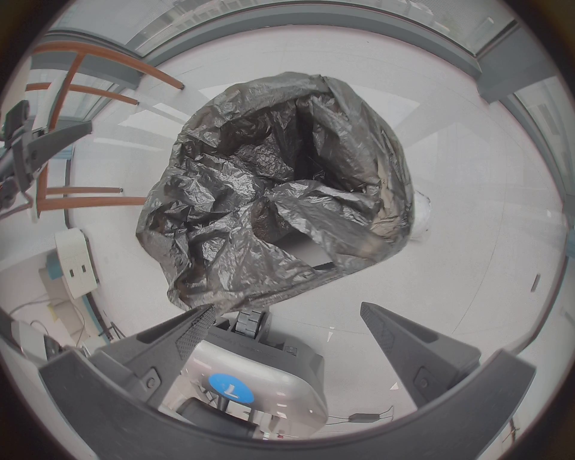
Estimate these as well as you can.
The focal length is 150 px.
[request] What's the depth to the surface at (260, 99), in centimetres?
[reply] 11.0 cm
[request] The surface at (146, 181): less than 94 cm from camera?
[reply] yep
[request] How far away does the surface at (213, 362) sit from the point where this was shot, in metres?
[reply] 0.234 m
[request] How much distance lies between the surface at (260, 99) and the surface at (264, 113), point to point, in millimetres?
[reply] 13 mm
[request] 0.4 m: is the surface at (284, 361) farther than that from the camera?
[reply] nope
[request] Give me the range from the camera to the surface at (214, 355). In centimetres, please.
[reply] 24.4 cm
